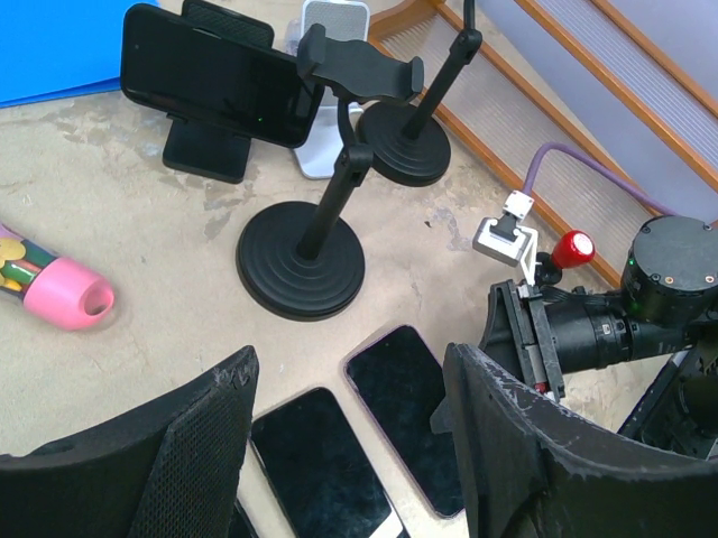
Which is nearer to the camera, would you say: the pink bottle at <6, 263> or the black phone stand at <205, 151>? Answer in a sentence. The pink bottle is closest.
Which is nearer to the camera, would you say: the spot at <259, 30> or the spot at <376, 66>? Answer in a sentence. The spot at <376, 66> is closest.
Which is nearer to the camera, would you say: the spot at <486, 263> or the empty black clamp stand at <302, 263>? Answer in a sentence. The empty black clamp stand at <302, 263> is closest.
Which is nearer to the camera, would you say: the spot at <241, 225> or the spot at <249, 44>? Answer in a sentence. The spot at <249, 44> is closest.
Which is nearer to the camera, would you say: the spot at <315, 136> or the spot at <311, 248>? Answer in a sentence. The spot at <311, 248> is closest.
How much is the distance from the black phone stand at <205, 151> to the empty black clamp stand at <302, 263>? (Unit: centimetres) Tell me briefly. About 13.6 centimetres apart.
